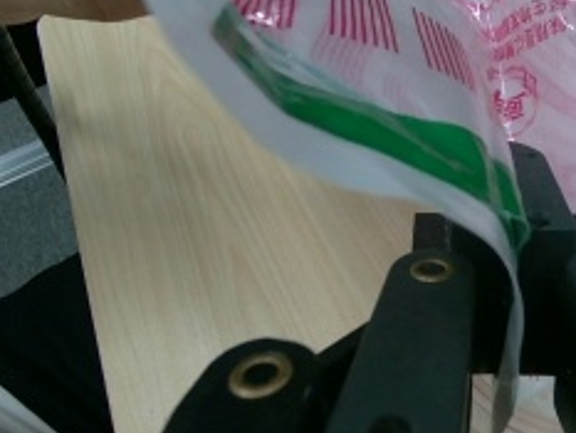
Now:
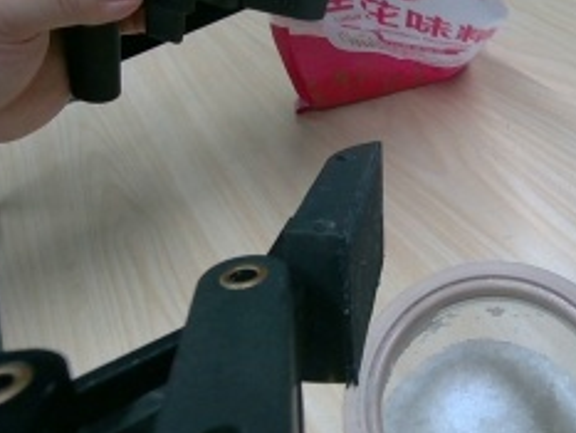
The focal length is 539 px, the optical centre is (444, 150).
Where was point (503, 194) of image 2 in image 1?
hidden
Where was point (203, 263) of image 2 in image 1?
[260, 160]
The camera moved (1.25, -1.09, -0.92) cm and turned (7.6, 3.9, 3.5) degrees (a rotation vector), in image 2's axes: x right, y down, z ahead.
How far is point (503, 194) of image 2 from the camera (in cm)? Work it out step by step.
In image 1: hidden, so can't triangulate
Depth by eye ~ 30.6 cm
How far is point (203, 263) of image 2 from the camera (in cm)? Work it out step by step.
In image 1: (260, 160)
Lens distortion: small
Without the rotation = (260, 160) rotated by (-7.6, -3.9, -3.5) degrees = (218, 246)
Parallax in y = 246 - 263 = -17 px
Pixels from centre = 246 - 150 = 96 px
Depth = (focal length * move down - pixels from centre * move ahead) / parallax = (539 * (-1.09) - 96 * (-0.92)) / (-17) = (-587.51 - (-88.32)) / (-17) = -499.19 / (-17) = 29.4 cm
